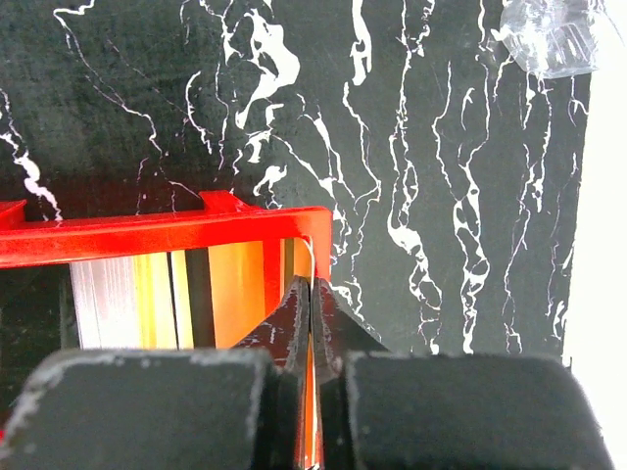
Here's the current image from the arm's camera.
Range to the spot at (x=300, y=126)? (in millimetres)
217 mm

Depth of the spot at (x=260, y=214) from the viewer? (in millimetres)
135 mm

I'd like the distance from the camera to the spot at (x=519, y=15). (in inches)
10.0 in

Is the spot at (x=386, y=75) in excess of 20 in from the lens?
No

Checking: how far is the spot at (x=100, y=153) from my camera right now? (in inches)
7.2 in

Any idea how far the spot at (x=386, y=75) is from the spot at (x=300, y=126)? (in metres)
0.063 m

